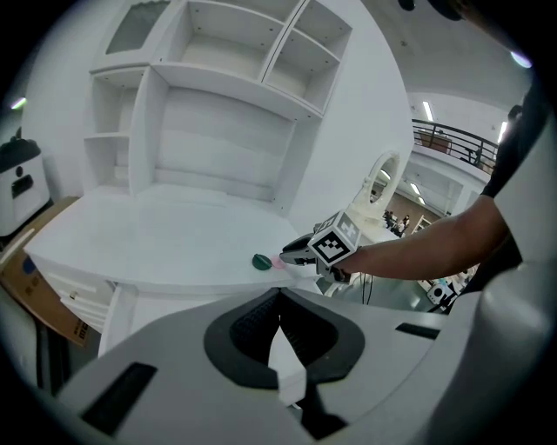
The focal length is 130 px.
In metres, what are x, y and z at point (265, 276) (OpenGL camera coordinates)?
(-0.028, -0.136, -0.319)

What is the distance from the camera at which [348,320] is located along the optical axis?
5.2 centimetres

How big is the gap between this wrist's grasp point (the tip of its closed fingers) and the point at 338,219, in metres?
0.17

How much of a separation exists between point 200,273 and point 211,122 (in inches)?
26.91

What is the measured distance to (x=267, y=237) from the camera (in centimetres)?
47.7

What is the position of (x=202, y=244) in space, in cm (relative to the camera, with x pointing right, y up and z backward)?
(-20.7, -6.0, -33.6)

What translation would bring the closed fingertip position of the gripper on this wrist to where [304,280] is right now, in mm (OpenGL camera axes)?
(73, -116, -258)

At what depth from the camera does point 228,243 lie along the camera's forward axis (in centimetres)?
37.8

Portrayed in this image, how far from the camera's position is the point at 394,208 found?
4485 mm

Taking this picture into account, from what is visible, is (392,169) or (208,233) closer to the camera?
(208,233)

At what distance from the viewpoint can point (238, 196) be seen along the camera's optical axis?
73.8 cm

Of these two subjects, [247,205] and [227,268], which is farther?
[247,205]

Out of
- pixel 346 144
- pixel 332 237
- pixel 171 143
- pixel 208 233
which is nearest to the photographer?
pixel 332 237

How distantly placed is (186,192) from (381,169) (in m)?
1.75

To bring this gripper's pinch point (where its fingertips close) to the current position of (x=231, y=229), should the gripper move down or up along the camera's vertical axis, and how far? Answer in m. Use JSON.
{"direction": "up", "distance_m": 0.033}

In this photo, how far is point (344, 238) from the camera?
0.692 feet

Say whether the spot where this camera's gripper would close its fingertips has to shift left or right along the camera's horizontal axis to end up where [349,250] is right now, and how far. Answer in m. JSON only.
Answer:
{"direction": "right", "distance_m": 0.120}

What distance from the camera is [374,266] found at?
0.22 metres

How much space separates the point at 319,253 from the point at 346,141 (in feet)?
3.27

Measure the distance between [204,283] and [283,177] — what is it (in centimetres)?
66.8

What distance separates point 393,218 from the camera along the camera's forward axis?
4.55m

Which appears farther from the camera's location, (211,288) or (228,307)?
(211,288)

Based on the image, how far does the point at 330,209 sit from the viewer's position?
1154 millimetres

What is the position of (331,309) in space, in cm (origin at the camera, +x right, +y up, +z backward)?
(3.1, -5.0, -6.4)

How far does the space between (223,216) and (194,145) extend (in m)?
0.43

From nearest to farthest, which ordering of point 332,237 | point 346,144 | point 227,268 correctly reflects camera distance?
point 332,237, point 227,268, point 346,144

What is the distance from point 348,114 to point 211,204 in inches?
42.27
